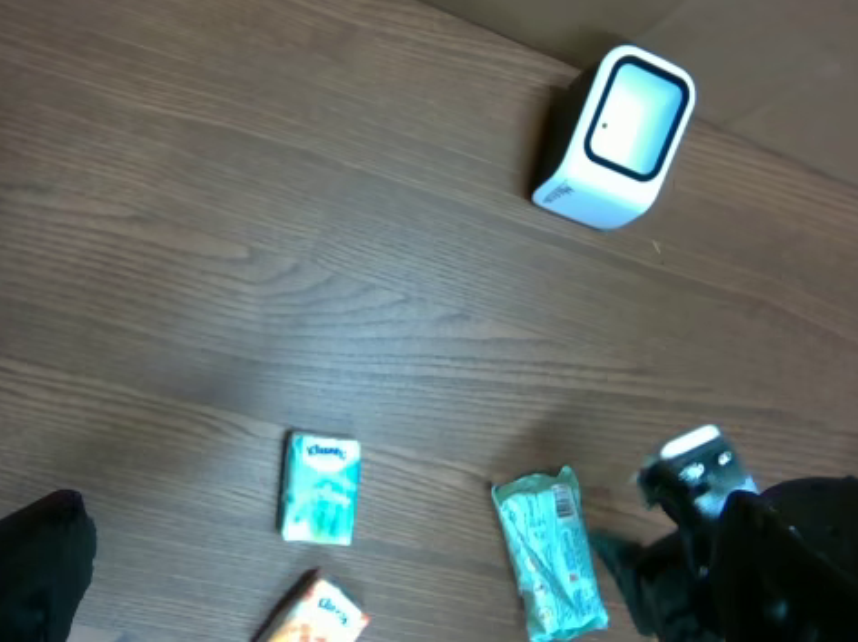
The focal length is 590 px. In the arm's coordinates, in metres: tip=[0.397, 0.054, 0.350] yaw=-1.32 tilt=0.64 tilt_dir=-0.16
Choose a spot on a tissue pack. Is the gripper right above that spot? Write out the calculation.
Tissue pack: pixel (321, 486)
Going straight down, the gripper lands at: (239, 417)
Error right in the picture ~ 0.057 m
Error up in the picture ~ -0.048 m
Picture right, in the arm's axes = (cos(yaw), sin(yaw)) = (cos(-1.32), sin(-1.32)) = (0.248, -0.969)
Picture up, in the arm's axes = (-sin(yaw), cos(yaw)) = (0.969, 0.248)
Move = error right * picture right + error up * picture up = 0.057 * (0.248, -0.969) + (-0.048) * (0.969, 0.248) = (-0.032, -0.067) m
New position = tip + move = (0.397, 0.054) + (-0.032, -0.067) = (0.365, -0.013) m
Length of the move = sqrt((-0.032)**2 + (-0.067)**2) = 0.074 m
Lined up (within 0.02 m)? 0.074 >= 0.02, so no
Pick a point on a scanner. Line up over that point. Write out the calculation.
Scanner: pixel (619, 138)
Going straight down, the gripper lands at: (239, 417)
Error right in the picture ~ 0.277 m
Error up in the picture ~ 0.219 m
Picture right, in the arm's axes = (cos(yaw), sin(yaw)) = (cos(-1.32), sin(-1.32)) = (0.248, -0.969)
Picture up, in the arm's axes = (-sin(yaw), cos(yaw)) = (0.969, 0.248)
Move = error right * picture right + error up * picture up = 0.277 * (0.248, -0.969) + 0.219 * (0.969, 0.248) = (0.281, -0.214) m
New position = tip + move = (0.397, 0.054) + (0.281, -0.214) = (0.678, -0.160) m
Length of the move = sqrt(0.281**2 + (-0.214)**2) = 0.353 m
Lined up before the move (within 0.02 m)? 0.353 >= 0.02, so no
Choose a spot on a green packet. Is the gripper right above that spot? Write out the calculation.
Green packet: pixel (552, 555)
Going straight down, the gripper lands at: (239, 417)
Error right in the picture ~ 0.237 m
Error up in the picture ~ -0.105 m
Picture right, in the arm's axes = (cos(yaw), sin(yaw)) = (cos(-1.32), sin(-1.32)) = (0.248, -0.969)
Picture up, in the arm's axes = (-sin(yaw), cos(yaw)) = (0.969, 0.248)
Move = error right * picture right + error up * picture up = 0.237 * (0.248, -0.969) + (-0.105) * (0.969, 0.248) = (-0.043, -0.256) m
New position = tip + move = (0.397, 0.054) + (-0.043, -0.256) = (0.354, -0.202) m
Length of the move = sqrt((-0.043)**2 + (-0.256)**2) = 0.260 m
Lined up (within 0.02 m)? 0.260 >= 0.02, so no
